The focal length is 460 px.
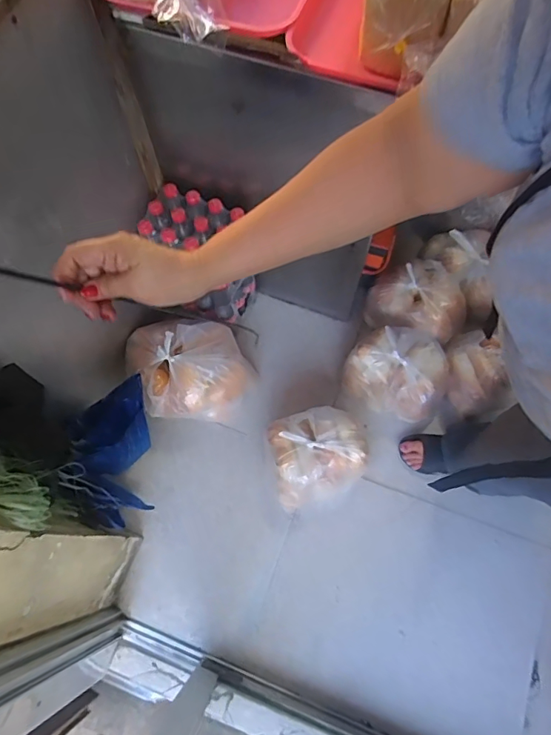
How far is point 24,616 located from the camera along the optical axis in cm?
65.9

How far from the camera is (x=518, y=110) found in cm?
26.6

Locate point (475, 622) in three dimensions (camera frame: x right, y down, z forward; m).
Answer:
(0.449, 0.570, 1.028)

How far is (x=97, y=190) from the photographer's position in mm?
817

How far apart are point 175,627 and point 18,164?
0.939m

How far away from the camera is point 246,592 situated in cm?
105.2

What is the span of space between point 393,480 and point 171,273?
2.960 ft

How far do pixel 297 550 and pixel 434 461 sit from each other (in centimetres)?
38.4

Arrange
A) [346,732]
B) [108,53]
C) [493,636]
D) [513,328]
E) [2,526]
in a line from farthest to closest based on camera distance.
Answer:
[493,636] → [346,732] → [108,53] → [2,526] → [513,328]

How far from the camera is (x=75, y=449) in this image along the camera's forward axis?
0.869m

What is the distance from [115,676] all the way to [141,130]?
1.083 metres

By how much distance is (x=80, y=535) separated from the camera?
765mm

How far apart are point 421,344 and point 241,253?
73.8cm

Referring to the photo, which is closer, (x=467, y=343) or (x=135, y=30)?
(x=135, y=30)

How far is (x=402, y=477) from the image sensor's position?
1.130 meters

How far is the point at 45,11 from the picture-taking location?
0.592m

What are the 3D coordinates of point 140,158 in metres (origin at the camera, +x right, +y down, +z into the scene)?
(-0.254, -0.392, 0.863)

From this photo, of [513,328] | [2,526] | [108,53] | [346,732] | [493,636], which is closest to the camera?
[513,328]

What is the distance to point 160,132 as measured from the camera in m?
0.902

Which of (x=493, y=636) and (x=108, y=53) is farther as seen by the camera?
(x=493, y=636)

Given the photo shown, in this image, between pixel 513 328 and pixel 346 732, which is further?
pixel 346 732

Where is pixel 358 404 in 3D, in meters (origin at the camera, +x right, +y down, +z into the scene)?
(0.211, 0.095, 1.170)

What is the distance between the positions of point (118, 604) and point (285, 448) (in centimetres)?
49.5
